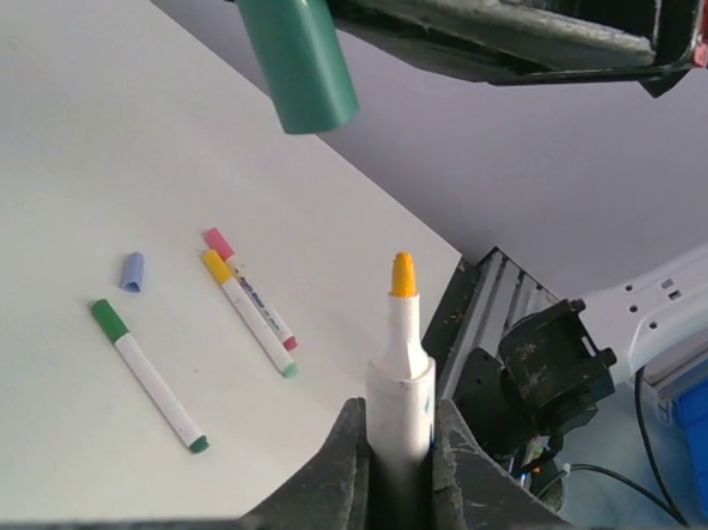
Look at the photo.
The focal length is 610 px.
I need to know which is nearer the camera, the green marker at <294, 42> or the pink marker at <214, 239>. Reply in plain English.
Of the green marker at <294, 42> and the pink marker at <214, 239>, the one in front from the camera's view is the green marker.

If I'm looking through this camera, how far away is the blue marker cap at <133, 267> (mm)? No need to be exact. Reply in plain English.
The distance from the camera to the blue marker cap at <133, 267> is 436 millimetres.

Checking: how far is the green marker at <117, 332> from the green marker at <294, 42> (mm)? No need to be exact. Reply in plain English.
In the real scene, the green marker at <117, 332> and the green marker at <294, 42> are separated by 361 millimetres, point to point.

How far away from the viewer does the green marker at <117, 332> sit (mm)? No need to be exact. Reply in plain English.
The estimated depth of the green marker at <117, 332> from the camera is 398 millimetres.

